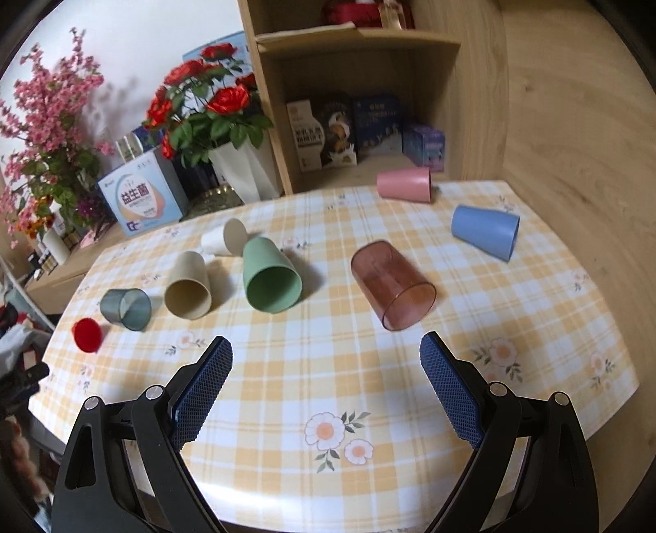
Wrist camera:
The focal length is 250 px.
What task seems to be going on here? The gripper seems to be about to pick up or tidy the cups lying on their sides on the table.
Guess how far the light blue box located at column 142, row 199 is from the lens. about 61.3 cm
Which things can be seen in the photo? There are cups in several colours, a table with a checked floral covering, red and pink flowers, some boxes, wooden shelves and a black two-fingered gripper.
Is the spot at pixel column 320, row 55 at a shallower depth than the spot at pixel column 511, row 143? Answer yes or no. no
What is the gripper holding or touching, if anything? The gripper is open and isn't holding anything.
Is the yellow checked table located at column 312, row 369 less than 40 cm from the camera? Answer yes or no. yes
